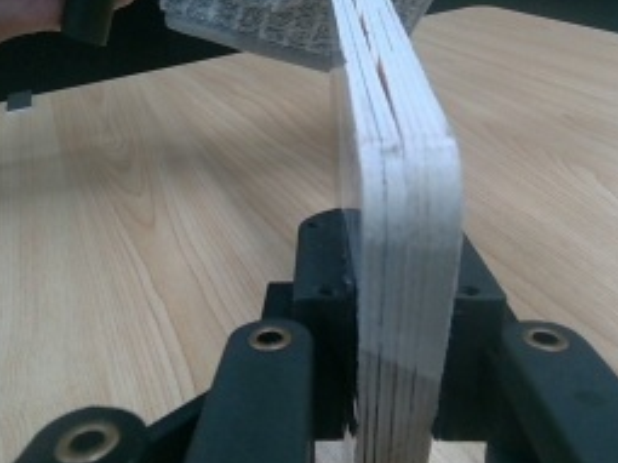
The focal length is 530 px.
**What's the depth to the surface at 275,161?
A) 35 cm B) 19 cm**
A

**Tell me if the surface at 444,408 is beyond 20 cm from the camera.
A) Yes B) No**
B

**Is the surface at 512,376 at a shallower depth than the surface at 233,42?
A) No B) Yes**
B

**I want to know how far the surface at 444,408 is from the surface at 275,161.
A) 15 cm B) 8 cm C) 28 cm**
C

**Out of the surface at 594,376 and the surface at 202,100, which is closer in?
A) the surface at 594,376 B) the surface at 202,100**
A

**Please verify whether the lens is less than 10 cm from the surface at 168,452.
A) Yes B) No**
A

